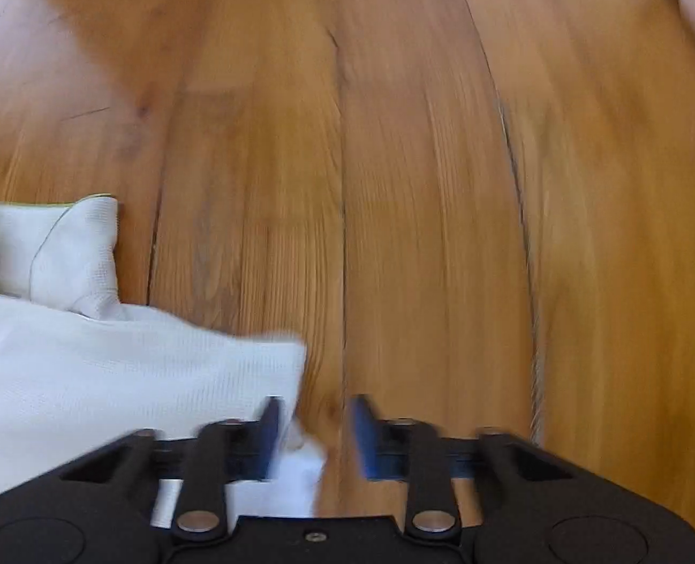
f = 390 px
Q: From the camera, how far is the surface at x=9, y=147 (centimetres)? Format: JSON
A: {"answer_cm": 28.0}
Q: If I'm looking through this camera, how far away is the surface at x=57, y=289 (centimetres)? Format: JSON
A: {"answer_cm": 22.9}
Q: For this image, determine the depth of the surface at x=552, y=112. (Unit: centimetres) Format: JSON
A: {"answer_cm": 27.4}
Q: Would you say the surface at x=141, y=89 is behind the surface at x=605, y=395, depth-wise, from the camera's view? Format: JSON
A: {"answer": true}
